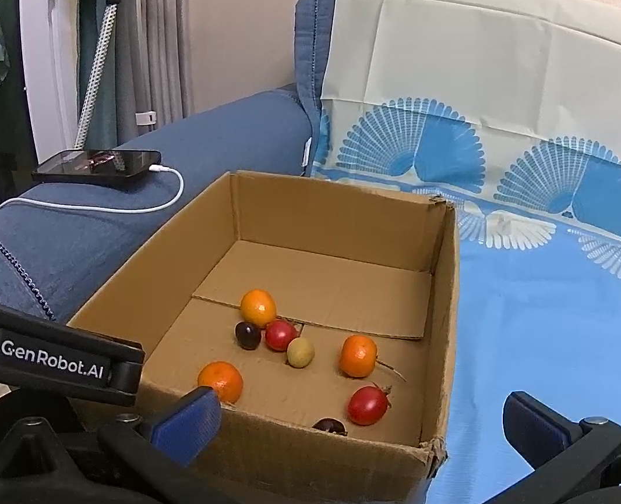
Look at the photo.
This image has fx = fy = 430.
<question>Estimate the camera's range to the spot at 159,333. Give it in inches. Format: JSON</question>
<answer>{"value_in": 16.7}</answer>
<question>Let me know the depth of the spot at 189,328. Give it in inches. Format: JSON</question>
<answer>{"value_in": 17.4}</answer>
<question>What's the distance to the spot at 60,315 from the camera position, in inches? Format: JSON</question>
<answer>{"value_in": 13.5}</answer>
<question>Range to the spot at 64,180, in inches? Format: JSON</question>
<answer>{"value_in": 17.4}</answer>
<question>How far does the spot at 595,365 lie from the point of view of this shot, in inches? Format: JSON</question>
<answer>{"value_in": 16.3}</answer>
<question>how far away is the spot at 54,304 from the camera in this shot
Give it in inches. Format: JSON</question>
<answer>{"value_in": 13.4}</answer>
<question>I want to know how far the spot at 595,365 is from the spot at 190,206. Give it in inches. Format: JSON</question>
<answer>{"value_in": 19.5}</answer>
